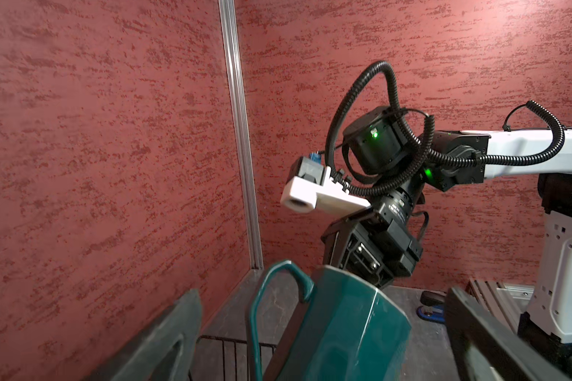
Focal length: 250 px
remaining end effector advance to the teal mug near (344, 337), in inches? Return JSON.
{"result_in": 1.1}
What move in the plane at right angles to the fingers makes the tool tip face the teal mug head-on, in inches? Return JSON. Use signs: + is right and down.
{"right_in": 0.6, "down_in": 2.9}
